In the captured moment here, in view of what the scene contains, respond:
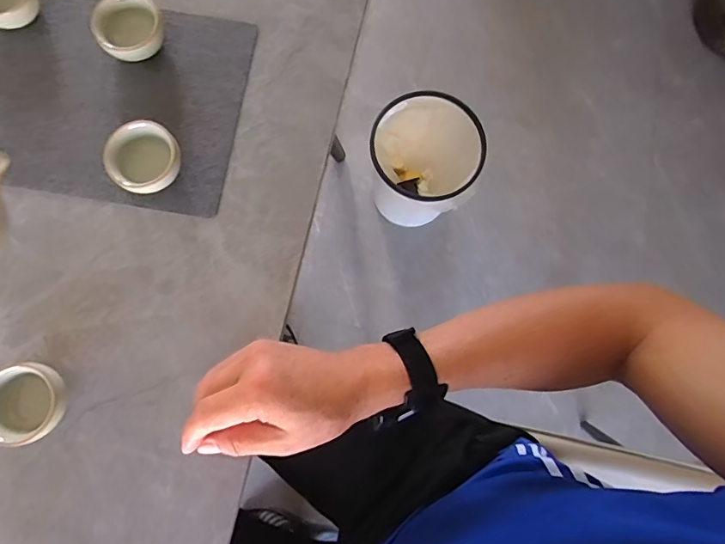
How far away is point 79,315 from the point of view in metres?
0.428

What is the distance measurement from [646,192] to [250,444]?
1334 millimetres

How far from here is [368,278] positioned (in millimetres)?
1199

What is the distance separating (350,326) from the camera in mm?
1176

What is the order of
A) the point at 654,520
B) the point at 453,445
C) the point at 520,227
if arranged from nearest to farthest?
1. the point at 654,520
2. the point at 453,445
3. the point at 520,227

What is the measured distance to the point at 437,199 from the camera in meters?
0.956

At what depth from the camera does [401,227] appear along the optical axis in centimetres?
122.6

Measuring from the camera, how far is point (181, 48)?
463mm

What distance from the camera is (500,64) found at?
1458 mm

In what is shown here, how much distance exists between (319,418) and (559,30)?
53.92 inches

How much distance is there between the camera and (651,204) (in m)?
1.359

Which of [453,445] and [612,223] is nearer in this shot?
[453,445]

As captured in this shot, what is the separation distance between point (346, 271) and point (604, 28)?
3.257ft

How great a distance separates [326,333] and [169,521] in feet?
2.527

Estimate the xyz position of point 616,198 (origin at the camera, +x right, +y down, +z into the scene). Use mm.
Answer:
(671, -197, 1295)

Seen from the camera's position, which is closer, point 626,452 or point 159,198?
point 159,198

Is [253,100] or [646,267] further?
[646,267]

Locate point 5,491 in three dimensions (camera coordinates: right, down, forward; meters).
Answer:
(-0.284, 0.174, 0.402)

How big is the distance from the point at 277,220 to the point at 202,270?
0.079 m

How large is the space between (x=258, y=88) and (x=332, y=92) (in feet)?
0.228

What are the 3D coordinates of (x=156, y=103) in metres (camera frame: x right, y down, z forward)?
(-0.193, -0.158, 0.455)

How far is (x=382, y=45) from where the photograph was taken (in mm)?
1330

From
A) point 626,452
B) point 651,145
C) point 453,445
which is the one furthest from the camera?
point 651,145
